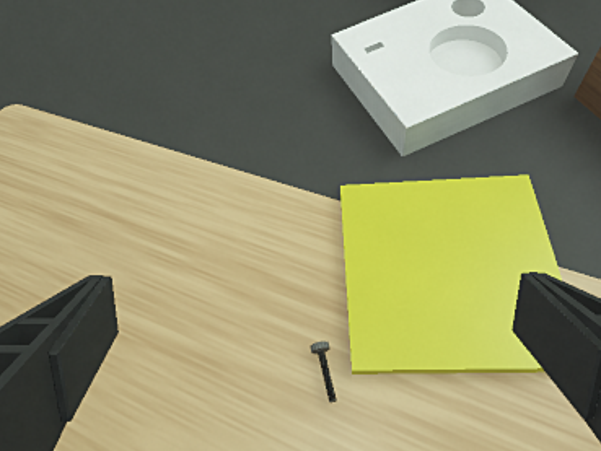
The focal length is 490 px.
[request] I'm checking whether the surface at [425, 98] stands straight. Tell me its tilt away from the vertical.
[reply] 90 deg
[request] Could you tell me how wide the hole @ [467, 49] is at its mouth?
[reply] 5 cm
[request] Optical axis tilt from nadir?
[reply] 30 deg
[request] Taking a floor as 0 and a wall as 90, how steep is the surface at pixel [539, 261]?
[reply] 0 deg
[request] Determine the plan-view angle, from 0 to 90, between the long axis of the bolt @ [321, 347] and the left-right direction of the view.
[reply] 78 deg
